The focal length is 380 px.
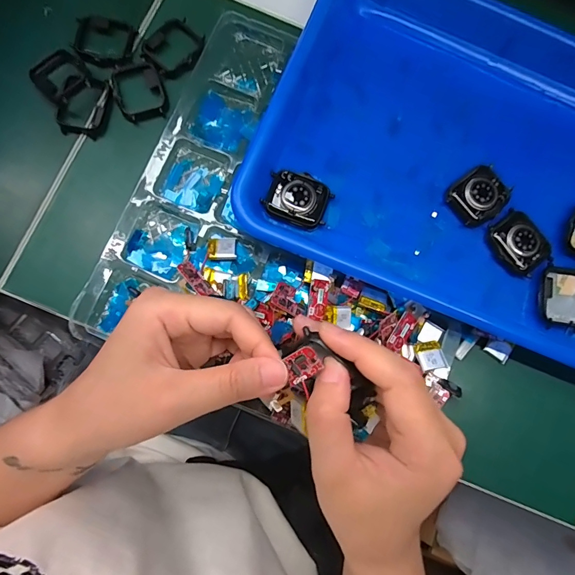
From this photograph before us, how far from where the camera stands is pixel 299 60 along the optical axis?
271 mm

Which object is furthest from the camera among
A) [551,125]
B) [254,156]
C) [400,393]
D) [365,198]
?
[551,125]

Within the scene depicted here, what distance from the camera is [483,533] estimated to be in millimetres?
628

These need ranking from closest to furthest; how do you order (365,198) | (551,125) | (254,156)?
(254,156) < (365,198) < (551,125)

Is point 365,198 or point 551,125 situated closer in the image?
point 365,198

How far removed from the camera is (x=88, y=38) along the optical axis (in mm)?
307

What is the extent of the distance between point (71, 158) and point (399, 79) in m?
0.262

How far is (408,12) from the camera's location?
12.54 inches

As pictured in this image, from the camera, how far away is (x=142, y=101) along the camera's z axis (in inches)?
11.91

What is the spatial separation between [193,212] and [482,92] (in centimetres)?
25.6

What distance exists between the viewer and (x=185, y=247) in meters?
0.284

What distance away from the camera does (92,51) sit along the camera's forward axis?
30.1 centimetres

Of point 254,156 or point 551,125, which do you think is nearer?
point 254,156

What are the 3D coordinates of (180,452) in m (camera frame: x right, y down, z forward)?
(-0.110, 0.169, 0.393)

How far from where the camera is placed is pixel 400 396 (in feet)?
0.534

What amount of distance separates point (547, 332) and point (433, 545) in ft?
1.843

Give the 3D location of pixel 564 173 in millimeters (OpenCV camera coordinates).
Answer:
(224, -92, 310)

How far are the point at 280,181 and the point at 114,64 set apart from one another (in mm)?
163

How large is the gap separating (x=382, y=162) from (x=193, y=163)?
14.3 centimetres

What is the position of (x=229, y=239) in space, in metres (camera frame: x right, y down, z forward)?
(-0.042, -0.035, 0.281)

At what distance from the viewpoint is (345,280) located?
0.910 ft

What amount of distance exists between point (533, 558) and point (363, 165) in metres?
0.703
